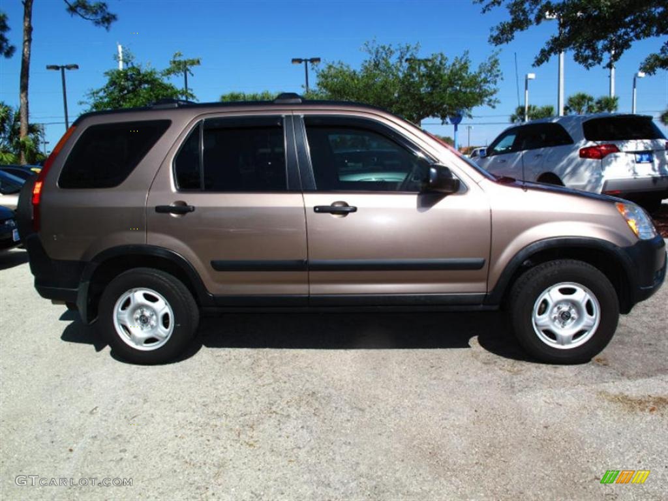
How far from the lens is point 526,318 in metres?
3.75

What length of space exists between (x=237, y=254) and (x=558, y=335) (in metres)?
2.33

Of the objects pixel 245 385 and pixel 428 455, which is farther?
pixel 245 385

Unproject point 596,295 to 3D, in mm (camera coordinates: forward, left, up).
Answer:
(3707, -1815, -313)

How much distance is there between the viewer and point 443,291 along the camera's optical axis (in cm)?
378

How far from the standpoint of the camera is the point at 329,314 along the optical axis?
5.16 m

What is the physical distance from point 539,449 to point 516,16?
9.47 m

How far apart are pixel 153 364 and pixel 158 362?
5 centimetres

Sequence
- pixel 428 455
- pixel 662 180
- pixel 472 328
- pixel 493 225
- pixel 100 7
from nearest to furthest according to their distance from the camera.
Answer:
pixel 428 455, pixel 493 225, pixel 472 328, pixel 662 180, pixel 100 7

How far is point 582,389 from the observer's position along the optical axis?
3504 mm

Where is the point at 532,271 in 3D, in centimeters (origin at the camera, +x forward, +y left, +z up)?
(375, -139, -15)

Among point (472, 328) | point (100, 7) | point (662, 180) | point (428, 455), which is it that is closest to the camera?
point (428, 455)

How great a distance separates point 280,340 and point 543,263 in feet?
7.11

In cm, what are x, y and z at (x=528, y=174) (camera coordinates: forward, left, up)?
(931, -337, 132)

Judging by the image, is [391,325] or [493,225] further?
[391,325]

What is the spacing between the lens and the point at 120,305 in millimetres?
3918

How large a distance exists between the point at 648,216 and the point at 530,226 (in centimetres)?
108

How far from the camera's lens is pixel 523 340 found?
3807 mm

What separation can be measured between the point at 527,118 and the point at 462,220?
48.2 metres

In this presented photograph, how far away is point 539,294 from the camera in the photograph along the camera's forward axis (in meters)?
3.71

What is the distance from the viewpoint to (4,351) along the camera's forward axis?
446 centimetres

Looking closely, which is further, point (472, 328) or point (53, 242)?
point (472, 328)

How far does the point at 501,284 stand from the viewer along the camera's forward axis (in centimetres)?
373
